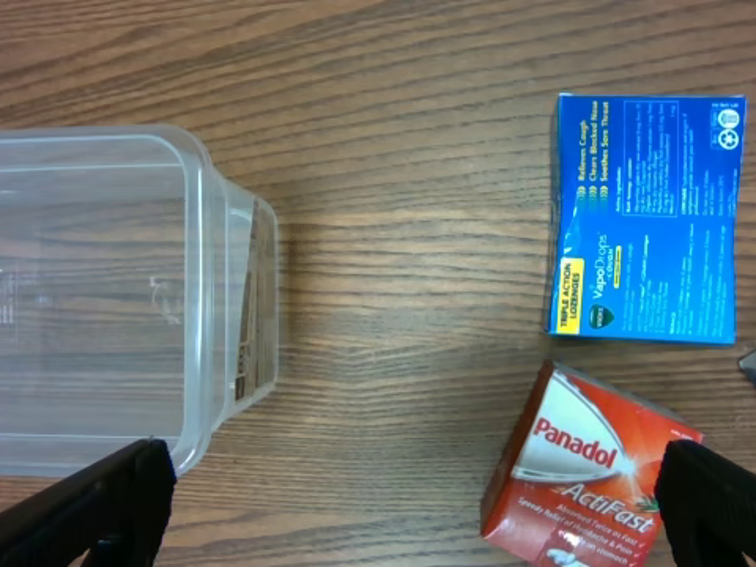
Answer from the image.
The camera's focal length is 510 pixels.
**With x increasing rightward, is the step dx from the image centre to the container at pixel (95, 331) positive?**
no

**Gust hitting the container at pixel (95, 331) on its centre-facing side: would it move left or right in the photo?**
left

